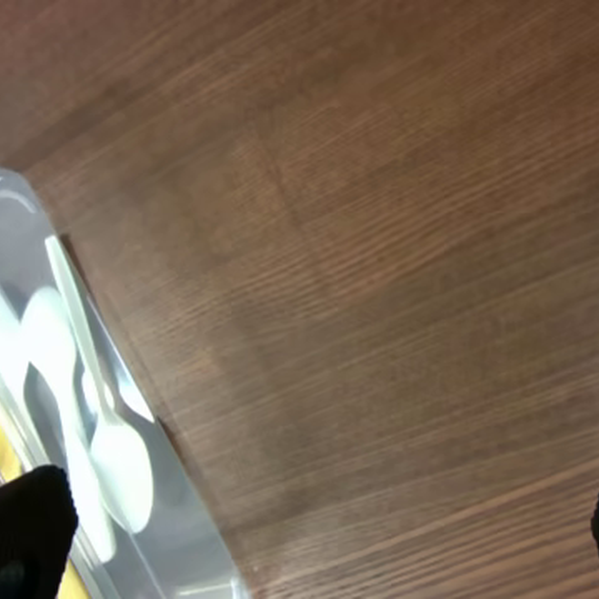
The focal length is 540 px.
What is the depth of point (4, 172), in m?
0.305
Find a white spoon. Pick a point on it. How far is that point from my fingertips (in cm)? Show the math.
Where the fingertips would meet: pixel (331, 495), depth ≈ 9.5 cm
White spoon: pixel (47, 335), depth ≈ 30.5 cm
Ahead = object depth − fingertip depth = 30.5 − 9.5 = 21.0 cm
Right of the fingertips ≈ -16.2 cm
Down from the fingertips ≈ -1.3 cm
Straight-line distance = √(ahead² + right² + down²) = √(21.0² + (-16.2)² + (-1.3)²) = 26.6 cm
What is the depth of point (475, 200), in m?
0.256
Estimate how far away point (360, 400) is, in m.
0.276
